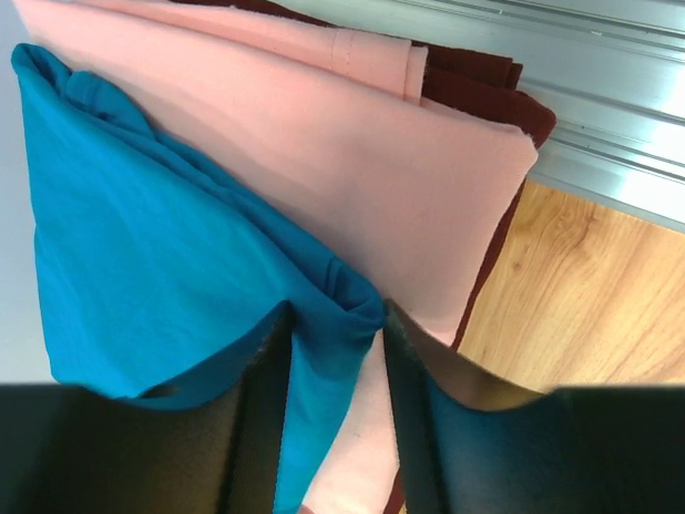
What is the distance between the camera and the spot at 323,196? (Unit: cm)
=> 15.1 centimetres
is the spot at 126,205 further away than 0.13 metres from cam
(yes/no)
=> yes
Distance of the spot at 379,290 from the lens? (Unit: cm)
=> 15.2 centimetres
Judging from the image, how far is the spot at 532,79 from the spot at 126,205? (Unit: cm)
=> 16.8 centimetres
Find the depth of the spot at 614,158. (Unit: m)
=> 0.151 metres
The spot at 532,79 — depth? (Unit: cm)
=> 15.9 centimetres
